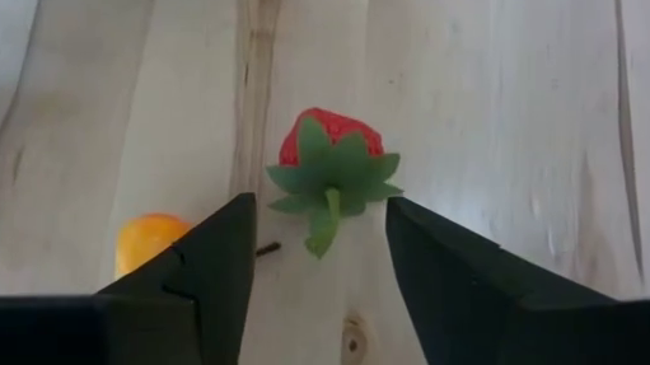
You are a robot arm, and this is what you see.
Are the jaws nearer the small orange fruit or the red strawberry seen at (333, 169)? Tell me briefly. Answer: the red strawberry
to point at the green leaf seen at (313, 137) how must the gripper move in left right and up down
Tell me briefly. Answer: Approximately 3 millimetres left and 19 millimetres up.
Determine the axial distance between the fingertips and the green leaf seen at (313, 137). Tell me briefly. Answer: 6 millimetres or so.
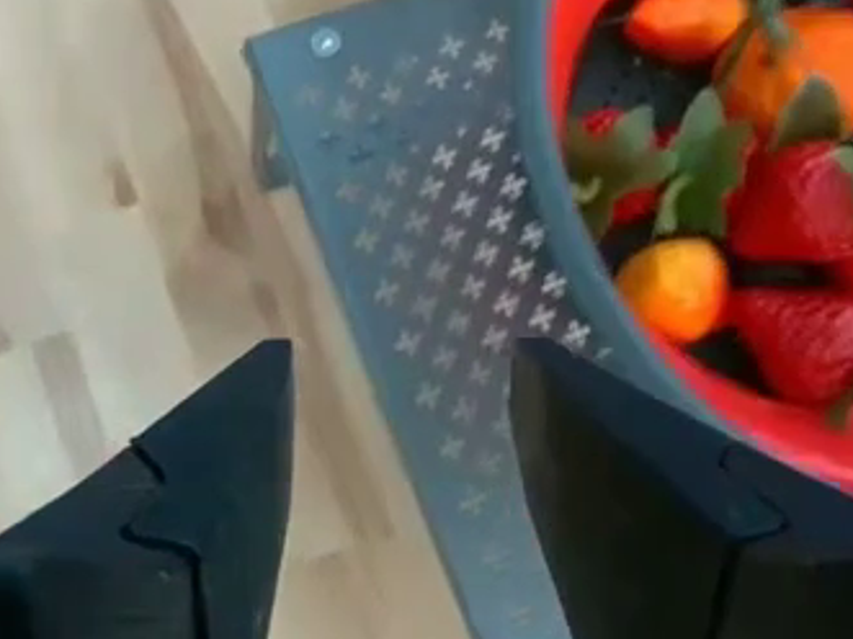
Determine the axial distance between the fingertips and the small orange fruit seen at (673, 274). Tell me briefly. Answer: 109 millimetres or so.
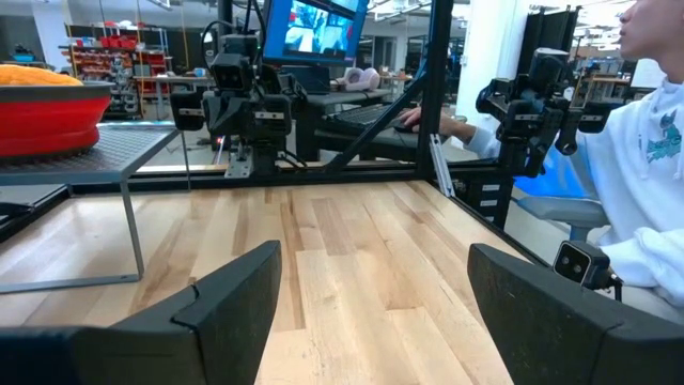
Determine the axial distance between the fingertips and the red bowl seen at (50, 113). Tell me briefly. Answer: 266 millimetres or so.
